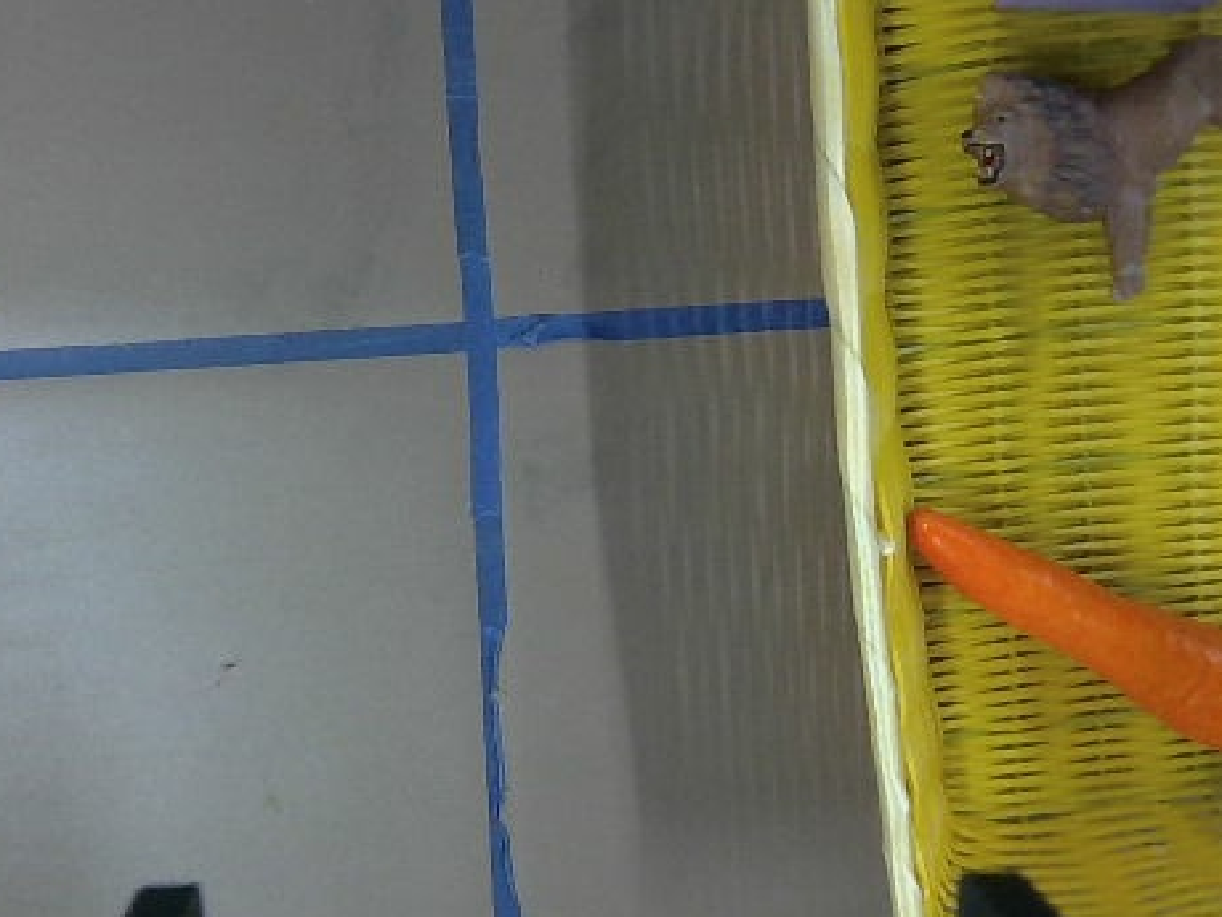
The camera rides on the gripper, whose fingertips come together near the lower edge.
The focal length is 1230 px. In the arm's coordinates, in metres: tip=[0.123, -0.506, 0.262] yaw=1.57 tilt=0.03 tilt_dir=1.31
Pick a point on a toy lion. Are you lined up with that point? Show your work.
Toy lion: pixel (1074, 152)
Where the gripper would land: (499, 548)
Gap right in the image ~ 0.170 m
Gap up in the image ~ 0.123 m
Image right, in the arm's axes = (cos(yaw), sin(yaw)) = (cos(1.57), sin(1.57)) = (0.001, 1.000)
Image up, in the arm's axes = (-sin(yaw), cos(yaw)) = (-1.000, 0.001)
Move = gap right * image right + gap up * image up = 0.170 * (0.001, 1.000) + 0.123 * (-1.000, 0.001) = (-0.123, 0.170) m
New position = tip + move = (0.123, -0.506) + (-0.123, 0.170) = (0.000, -0.336) m
Length of the move = sqrt((-0.123)**2 + 0.170**2) = 0.210 m
Lined up (within 0.02 m)? 0.210 >= 0.02, so no
